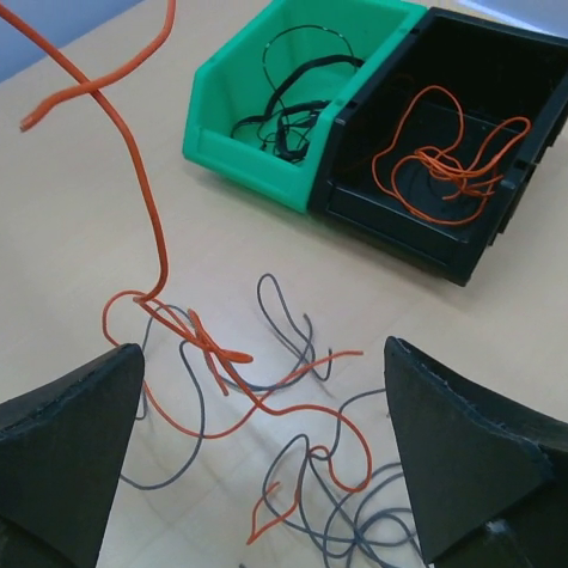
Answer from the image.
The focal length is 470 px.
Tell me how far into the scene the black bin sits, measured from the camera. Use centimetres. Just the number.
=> 34.9
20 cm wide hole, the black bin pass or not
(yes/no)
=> yes
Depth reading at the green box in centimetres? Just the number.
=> 37.8
